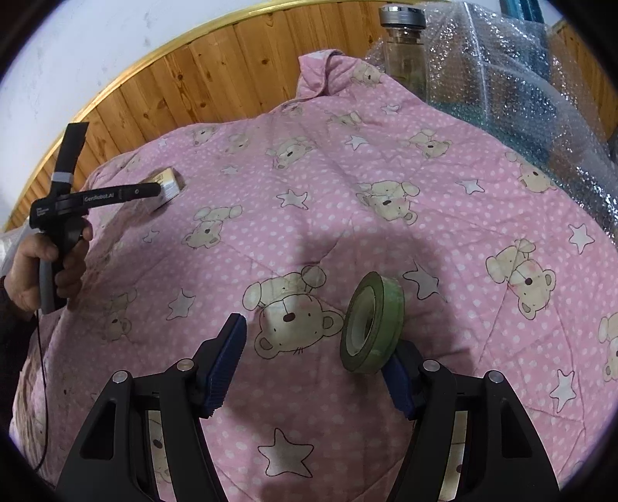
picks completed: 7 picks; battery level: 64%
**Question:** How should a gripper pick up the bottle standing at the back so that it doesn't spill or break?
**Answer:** Hold it upright, gripping gently around its body.

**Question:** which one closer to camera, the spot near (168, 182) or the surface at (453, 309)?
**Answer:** the surface at (453, 309)

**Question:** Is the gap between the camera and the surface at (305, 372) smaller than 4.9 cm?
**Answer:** no

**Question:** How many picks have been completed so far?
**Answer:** 7 picks

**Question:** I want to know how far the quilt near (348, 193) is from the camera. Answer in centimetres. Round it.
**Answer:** 18 cm

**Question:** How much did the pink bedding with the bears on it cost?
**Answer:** I can't tell its price from a photo.

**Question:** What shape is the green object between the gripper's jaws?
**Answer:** It is a round ring with a hole through the middle.

